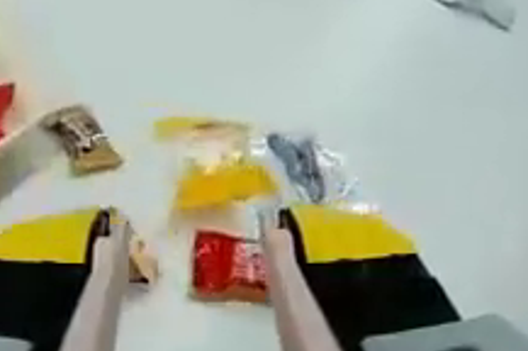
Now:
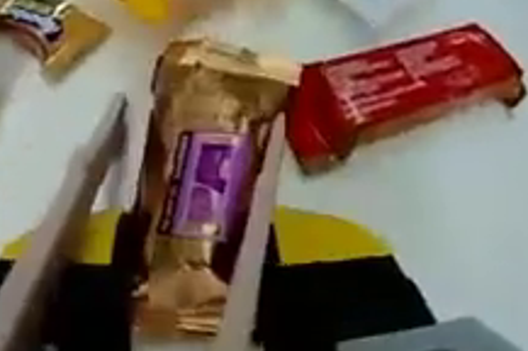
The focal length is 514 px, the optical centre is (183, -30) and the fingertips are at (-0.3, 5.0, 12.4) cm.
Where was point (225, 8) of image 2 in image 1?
[205, 182]
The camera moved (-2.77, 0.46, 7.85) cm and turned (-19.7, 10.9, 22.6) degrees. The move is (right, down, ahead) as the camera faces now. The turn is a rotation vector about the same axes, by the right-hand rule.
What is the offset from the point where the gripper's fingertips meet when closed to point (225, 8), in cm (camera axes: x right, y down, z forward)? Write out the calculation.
In image 1: (205, 182)
Lens distortion: too large to triangulate
Estimated depth ≈ 18.2 cm
Right of the camera = (x - centre x) · depth / focal length = (225 - 183) · 18.2 / 514 = 1.5 cm
Down from the camera = (y - centre y) · depth / focal length = (8 - (-30)) · 18.2 / 514 = 1.3 cm
Offset = (right, down, depth) - fingertips = (1.5, 1.3, 18.2) - (-0.3, 5.0, 12.4) = (1.8, -3.7, 5.8) cm
Between the fingers? no
